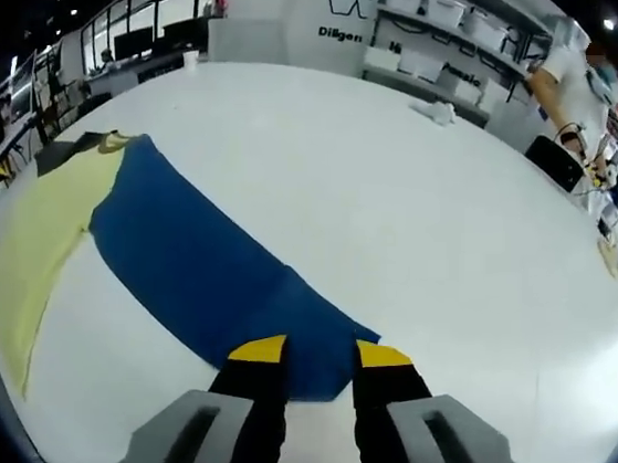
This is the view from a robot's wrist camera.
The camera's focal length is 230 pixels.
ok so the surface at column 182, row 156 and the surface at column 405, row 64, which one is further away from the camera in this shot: surface at column 405, row 64
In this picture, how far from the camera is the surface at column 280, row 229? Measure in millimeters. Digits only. 218
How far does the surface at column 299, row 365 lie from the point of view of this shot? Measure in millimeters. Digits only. 136
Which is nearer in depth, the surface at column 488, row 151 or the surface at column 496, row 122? surface at column 488, row 151
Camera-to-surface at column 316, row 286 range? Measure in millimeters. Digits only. 184
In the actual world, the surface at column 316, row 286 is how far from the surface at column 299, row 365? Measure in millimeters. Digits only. 66
